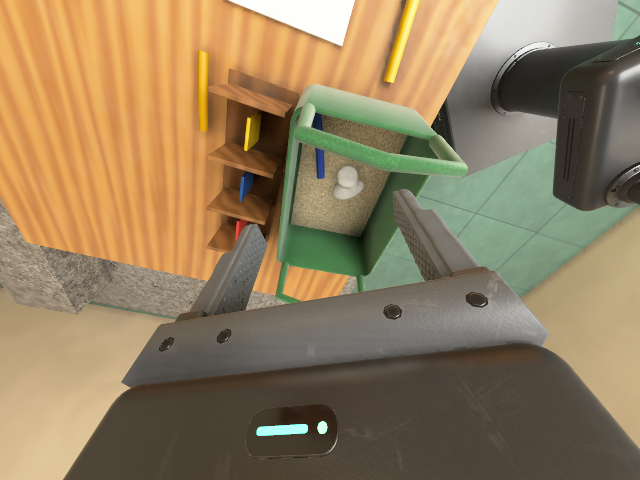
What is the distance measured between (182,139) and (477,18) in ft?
1.762

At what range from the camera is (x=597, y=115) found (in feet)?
1.138

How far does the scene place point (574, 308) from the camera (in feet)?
4.818

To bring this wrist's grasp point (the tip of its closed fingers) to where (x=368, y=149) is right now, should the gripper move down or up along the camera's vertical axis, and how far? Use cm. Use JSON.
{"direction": "up", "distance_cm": 6.6}

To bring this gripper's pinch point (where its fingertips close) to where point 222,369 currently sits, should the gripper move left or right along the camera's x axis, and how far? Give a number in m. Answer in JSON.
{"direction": "left", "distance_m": 0.029}

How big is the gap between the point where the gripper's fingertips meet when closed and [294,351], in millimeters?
105

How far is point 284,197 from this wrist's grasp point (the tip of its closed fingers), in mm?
211

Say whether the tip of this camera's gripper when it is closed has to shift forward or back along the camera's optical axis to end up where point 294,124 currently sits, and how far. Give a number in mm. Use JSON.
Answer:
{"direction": "forward", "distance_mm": 122}

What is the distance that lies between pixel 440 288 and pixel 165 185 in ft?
1.969

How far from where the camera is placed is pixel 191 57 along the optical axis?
1.221 feet

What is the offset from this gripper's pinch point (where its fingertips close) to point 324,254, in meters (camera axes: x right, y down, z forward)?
(0.007, 0.046, 0.350)

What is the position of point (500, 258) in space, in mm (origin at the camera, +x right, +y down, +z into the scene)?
(1250, 128, 1562)

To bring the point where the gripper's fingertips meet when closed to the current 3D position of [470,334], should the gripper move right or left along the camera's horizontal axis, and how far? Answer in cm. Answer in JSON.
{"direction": "right", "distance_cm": 3.1}

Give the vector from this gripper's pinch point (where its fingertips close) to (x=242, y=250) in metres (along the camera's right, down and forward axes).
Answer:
(-0.048, 0.019, -0.022)

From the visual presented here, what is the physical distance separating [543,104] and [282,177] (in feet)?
2.370

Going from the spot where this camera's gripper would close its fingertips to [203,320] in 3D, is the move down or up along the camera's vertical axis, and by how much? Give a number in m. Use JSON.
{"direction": "down", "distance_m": 0.041}

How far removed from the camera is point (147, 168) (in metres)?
0.484

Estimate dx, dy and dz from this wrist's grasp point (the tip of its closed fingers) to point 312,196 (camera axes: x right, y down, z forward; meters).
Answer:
(-0.019, -0.080, 0.329)

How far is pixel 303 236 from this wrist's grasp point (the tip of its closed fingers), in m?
0.379

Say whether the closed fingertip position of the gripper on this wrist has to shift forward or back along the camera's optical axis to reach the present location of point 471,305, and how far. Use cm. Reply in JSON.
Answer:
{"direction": "back", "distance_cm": 9.8}
